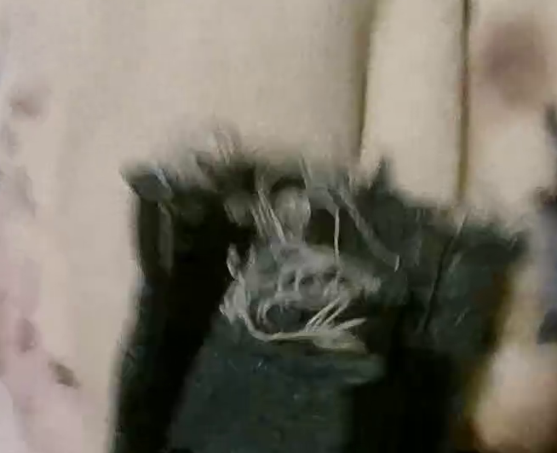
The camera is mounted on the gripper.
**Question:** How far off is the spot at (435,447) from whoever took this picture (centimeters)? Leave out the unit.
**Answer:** 13.4

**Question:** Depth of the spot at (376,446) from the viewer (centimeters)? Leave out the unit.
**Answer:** 13.3

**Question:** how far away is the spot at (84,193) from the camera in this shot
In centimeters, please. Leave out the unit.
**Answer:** 20.3

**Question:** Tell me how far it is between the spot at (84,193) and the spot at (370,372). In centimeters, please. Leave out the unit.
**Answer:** 13.5

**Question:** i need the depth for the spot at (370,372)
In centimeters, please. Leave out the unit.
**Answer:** 13.7

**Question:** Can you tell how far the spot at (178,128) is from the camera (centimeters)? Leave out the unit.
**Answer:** 18.3

